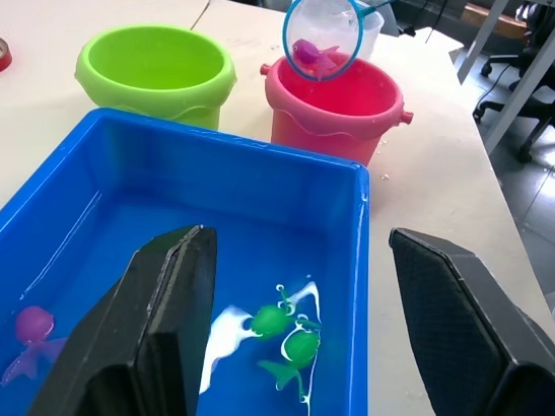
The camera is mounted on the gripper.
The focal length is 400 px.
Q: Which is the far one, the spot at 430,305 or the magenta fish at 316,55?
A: magenta fish at 316,55
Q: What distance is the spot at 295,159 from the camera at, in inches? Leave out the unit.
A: 10.2
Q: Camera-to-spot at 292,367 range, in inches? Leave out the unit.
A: 8.2
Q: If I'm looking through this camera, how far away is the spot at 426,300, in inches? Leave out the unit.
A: 3.1
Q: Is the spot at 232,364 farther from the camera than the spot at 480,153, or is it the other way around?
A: spot at 480,153
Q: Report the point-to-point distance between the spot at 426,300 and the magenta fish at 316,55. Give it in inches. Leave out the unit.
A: 11.8
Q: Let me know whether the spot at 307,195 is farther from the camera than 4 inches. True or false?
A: true
